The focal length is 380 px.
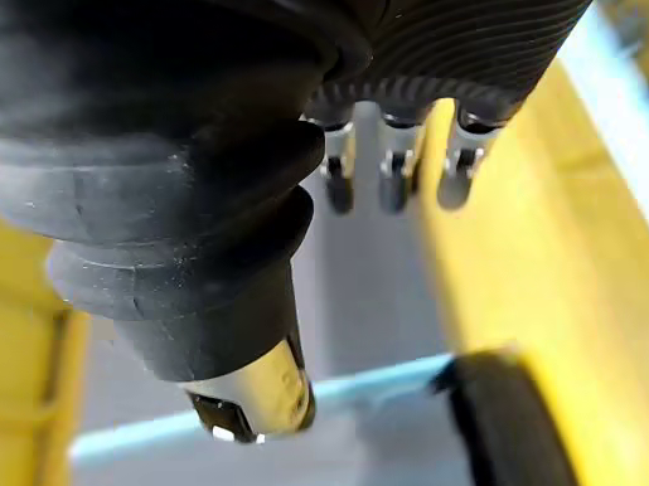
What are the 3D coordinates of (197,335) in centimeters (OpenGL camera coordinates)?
(-2.7, -2.0, -8.4)

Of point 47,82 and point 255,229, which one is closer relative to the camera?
point 47,82

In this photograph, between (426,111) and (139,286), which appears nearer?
(139,286)

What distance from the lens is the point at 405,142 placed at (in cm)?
16.9

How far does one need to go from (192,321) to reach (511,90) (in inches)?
3.79

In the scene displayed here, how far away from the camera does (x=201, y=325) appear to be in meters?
0.083

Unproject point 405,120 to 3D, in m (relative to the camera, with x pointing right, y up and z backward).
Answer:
(0.030, 0.046, -0.143)

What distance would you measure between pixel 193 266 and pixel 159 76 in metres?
0.036

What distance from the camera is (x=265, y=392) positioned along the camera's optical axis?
0.345 ft

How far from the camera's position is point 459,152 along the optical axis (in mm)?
152

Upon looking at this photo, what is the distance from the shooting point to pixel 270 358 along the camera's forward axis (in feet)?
0.326

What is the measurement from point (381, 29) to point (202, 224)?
0.049 metres

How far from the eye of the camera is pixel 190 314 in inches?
3.15

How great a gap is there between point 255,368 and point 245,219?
0.143 feet

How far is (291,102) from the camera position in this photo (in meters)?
0.068

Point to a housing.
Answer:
(513,452)

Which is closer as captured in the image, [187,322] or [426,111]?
[187,322]

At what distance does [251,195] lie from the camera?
6.6 cm
